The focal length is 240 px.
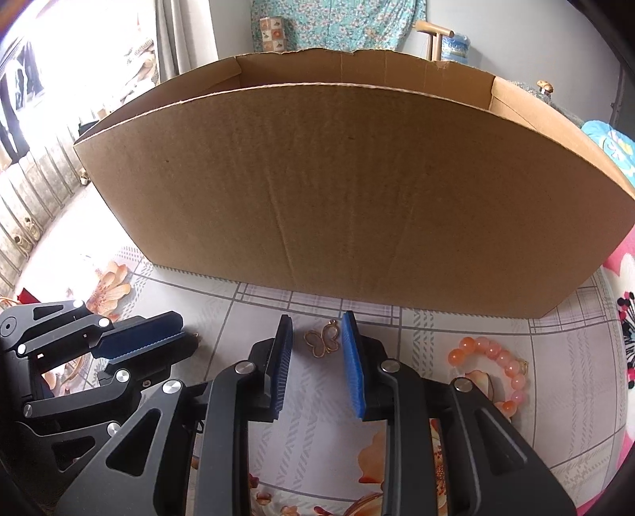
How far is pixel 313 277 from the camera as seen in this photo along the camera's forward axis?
0.125 metres

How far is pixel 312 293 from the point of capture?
0.142 meters

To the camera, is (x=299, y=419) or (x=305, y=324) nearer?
(x=299, y=419)

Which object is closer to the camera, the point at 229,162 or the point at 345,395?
the point at 229,162

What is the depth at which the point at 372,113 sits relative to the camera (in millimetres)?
50

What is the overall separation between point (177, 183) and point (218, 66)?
19.9 cm

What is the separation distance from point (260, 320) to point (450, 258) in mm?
105

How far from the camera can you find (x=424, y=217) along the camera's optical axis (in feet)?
0.246

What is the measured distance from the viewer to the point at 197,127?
0.061m

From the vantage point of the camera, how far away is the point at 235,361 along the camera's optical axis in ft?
0.398

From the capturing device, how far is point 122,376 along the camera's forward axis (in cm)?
7.5

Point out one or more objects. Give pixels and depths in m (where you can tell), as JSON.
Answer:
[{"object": "gold outline butterfly charm", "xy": [322, 341], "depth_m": 0.126}, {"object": "pink floral cloth", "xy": [623, 318]}, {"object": "orange bead bracelet", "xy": [496, 357]}]

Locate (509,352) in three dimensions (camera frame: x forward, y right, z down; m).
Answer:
(0.102, 0.114, 0.053)

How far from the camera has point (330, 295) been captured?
139 mm

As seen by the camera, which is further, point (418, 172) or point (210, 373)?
point (210, 373)

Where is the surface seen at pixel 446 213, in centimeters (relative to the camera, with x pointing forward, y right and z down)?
(7.1, 4.3, -1.6)

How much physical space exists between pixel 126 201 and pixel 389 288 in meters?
0.150

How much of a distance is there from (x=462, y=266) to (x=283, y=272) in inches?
3.44
